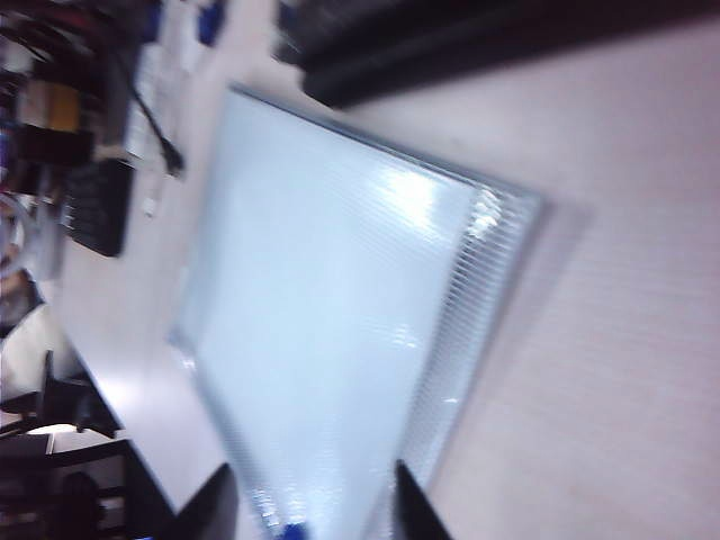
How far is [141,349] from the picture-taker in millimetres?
597

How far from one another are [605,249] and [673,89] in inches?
2.00

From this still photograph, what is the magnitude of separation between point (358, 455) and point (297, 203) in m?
0.160

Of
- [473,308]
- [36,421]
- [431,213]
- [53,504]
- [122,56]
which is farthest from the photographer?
[36,421]

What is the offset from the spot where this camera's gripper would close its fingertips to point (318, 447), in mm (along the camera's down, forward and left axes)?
(60, 183, 17)

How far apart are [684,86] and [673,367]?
0.082 m

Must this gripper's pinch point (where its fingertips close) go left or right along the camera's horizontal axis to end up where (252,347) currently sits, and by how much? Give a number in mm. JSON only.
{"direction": "left", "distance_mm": 71}

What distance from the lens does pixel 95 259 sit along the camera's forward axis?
2.941ft

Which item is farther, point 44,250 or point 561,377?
point 44,250

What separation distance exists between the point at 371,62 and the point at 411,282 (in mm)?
103

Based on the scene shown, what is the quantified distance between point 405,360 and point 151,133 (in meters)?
0.509

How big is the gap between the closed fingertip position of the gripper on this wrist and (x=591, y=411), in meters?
0.104

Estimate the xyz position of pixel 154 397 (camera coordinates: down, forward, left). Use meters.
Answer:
(0.134, 0.532, 0.219)

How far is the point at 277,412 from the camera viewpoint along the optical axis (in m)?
0.320

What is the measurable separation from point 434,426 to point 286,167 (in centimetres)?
20.9

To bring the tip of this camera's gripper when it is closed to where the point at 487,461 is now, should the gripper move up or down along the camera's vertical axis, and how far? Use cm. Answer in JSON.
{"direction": "down", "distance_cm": 3.5}

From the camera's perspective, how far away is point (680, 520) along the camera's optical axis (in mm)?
138

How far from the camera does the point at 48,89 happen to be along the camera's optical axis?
918 mm

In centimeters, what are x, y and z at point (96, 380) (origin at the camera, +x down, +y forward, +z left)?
(17.1, 78.1, 41.0)

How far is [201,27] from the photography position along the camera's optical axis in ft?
1.618

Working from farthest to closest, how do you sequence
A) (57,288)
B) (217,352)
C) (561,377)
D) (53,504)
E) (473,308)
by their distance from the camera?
1. (53,504)
2. (57,288)
3. (217,352)
4. (473,308)
5. (561,377)

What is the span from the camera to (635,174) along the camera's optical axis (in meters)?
0.160

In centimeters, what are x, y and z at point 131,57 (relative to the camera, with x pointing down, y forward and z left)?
(-31.3, 76.5, 35.0)

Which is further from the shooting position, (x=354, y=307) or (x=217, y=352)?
(x=217, y=352)

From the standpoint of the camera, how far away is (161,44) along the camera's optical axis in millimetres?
593

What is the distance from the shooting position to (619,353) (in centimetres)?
15.7

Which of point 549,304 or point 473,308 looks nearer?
point 549,304
